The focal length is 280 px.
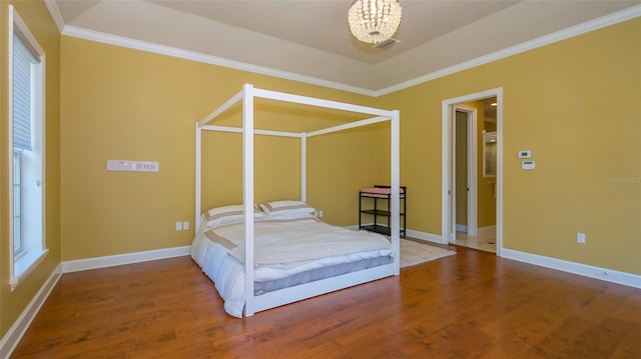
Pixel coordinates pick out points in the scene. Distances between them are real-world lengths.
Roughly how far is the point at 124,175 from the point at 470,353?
12.6 ft

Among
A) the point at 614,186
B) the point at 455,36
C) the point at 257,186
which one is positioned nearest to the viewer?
the point at 614,186

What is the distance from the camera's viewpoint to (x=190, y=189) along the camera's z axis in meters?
3.83

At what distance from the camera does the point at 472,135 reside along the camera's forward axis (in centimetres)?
539

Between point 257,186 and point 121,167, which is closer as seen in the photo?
point 121,167

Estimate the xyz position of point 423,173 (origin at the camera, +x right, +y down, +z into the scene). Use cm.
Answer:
(176, -10, 488)

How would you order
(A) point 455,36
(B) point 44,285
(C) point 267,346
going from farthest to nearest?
1. (A) point 455,36
2. (B) point 44,285
3. (C) point 267,346

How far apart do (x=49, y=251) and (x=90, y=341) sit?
1.34 m

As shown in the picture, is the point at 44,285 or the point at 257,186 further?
the point at 257,186

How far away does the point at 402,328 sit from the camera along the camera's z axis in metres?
2.04

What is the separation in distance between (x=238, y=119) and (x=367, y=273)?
2.83 metres

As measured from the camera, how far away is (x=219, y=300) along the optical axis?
2.47 metres

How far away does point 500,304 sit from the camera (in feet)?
7.95

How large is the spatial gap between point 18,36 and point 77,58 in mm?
1332

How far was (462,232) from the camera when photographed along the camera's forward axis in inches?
220

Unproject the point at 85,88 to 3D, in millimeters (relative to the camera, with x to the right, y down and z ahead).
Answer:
(-2652, -1029, 3211)

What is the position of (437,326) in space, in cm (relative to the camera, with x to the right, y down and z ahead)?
(85, 107, 207)

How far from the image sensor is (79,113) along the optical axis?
3.18m

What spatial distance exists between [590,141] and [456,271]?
201 cm

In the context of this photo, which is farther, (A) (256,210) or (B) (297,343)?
(A) (256,210)

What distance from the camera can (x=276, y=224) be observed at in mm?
3699

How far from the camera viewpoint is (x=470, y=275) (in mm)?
3117

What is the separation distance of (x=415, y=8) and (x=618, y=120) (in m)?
2.38
